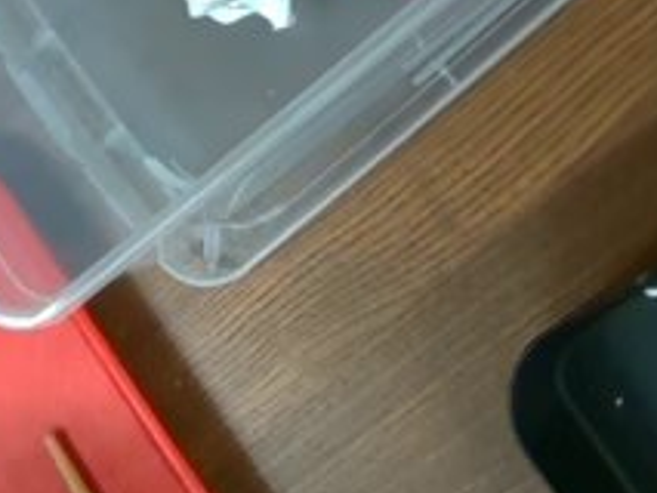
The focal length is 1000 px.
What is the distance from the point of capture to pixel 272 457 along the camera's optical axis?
35.7 centimetres

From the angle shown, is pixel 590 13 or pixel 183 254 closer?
pixel 590 13

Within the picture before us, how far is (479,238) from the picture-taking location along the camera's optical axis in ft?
1.068

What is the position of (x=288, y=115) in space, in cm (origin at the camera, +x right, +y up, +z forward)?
(-0.9, 3.1, 23.4)

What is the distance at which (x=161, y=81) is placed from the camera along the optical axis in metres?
0.352

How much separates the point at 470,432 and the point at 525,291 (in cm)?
5.0

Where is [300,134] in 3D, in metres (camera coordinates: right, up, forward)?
(-0.007, 0.028, 0.245)

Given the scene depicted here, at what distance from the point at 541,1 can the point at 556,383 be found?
0.396ft

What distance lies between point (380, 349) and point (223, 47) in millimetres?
116

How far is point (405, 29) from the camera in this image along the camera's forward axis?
222 millimetres

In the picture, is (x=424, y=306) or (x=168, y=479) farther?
(x=168, y=479)

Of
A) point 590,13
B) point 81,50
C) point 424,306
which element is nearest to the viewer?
point 590,13

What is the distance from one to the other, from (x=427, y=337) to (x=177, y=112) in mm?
116

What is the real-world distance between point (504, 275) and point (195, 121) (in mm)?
118

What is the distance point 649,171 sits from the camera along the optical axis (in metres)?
0.307

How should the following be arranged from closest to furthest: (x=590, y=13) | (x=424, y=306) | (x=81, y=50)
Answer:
(x=590, y=13) < (x=424, y=306) < (x=81, y=50)

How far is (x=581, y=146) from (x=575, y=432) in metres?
0.090

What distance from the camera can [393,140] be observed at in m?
0.329

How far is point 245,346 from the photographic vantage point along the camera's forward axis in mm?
356

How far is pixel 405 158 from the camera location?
13.00 inches

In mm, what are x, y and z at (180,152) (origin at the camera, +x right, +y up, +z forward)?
(-52, 34, 353)

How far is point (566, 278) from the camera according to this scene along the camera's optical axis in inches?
12.54
